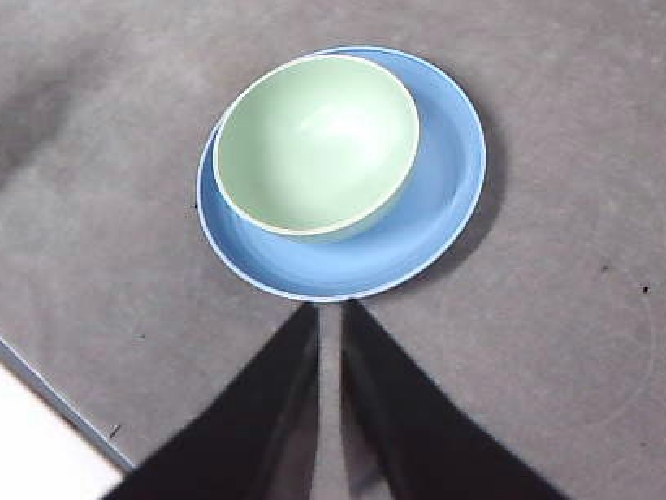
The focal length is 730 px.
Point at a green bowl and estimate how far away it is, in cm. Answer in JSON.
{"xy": [315, 148], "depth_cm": 51.7}
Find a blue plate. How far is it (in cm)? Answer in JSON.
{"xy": [354, 267], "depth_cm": 46.9}
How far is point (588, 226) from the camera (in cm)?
45.4
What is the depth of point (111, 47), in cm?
64.1
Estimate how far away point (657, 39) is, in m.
0.52
